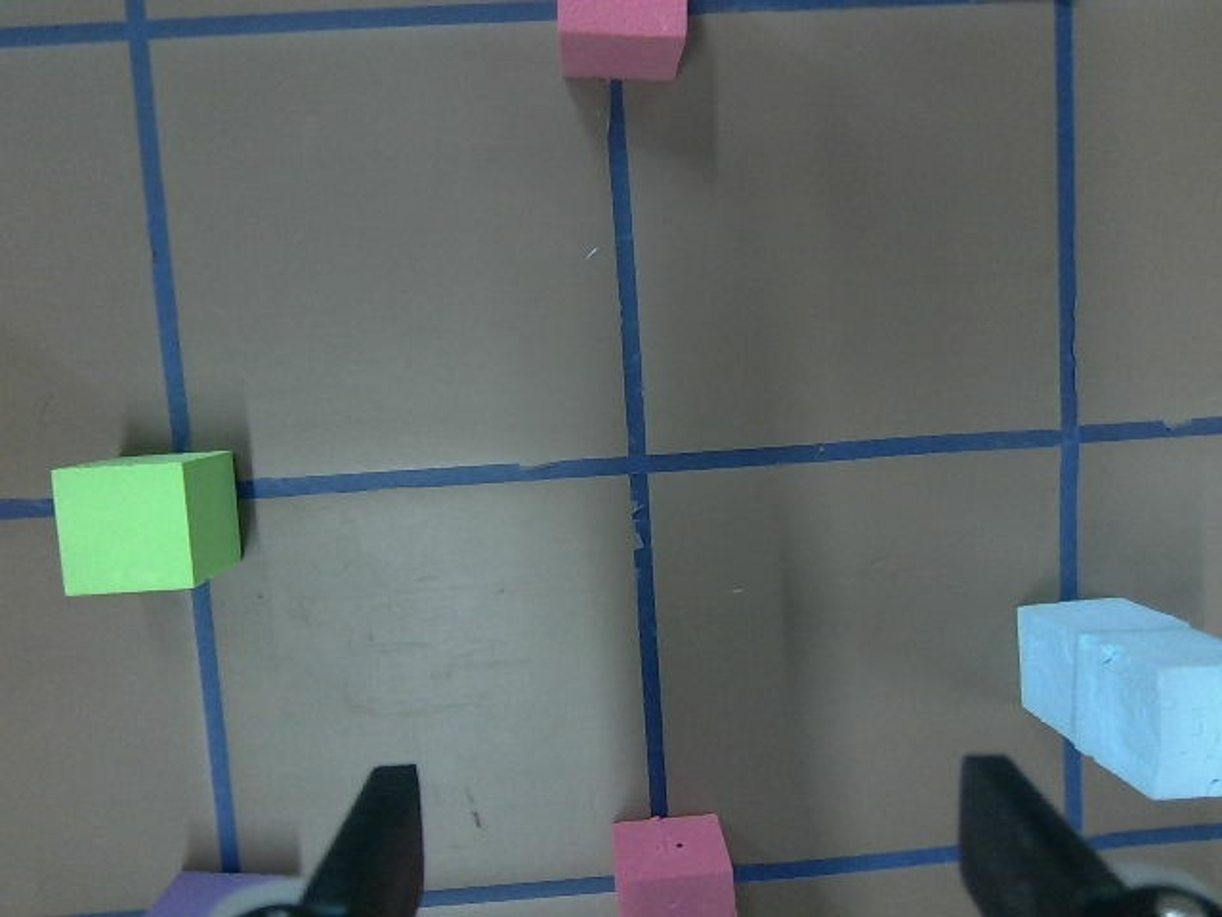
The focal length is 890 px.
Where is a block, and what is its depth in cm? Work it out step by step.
Position in the image: (146, 524)
Edges: (141, 458), (152, 589)
Apparent size = sqrt((152 - 141)**2 + (589 - 458)**2) = 131 px
Actual size ~ 6.2 cm
Depth = focal length * actual size / apparent size = 890 * 6.2 / 131 = 42.1 cm
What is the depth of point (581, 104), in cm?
46.1
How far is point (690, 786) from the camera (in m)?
0.497
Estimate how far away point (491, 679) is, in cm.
48.6
